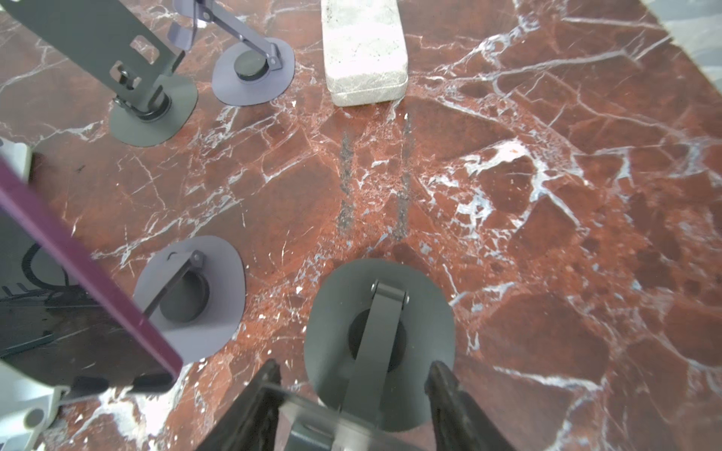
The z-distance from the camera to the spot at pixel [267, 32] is 26.8 cm.
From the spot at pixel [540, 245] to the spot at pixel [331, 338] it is 15.3 cm.
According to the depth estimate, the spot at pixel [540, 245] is 17.4 cm from the camera.
